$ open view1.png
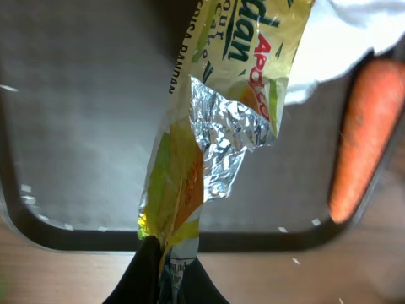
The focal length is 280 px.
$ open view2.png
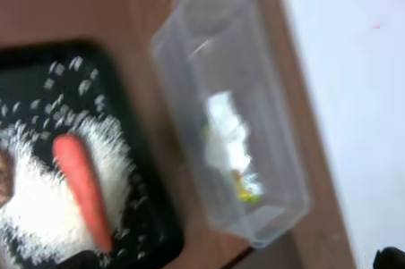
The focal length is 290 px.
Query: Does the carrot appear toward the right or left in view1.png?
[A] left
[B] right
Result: B
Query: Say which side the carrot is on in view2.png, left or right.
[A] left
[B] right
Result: A
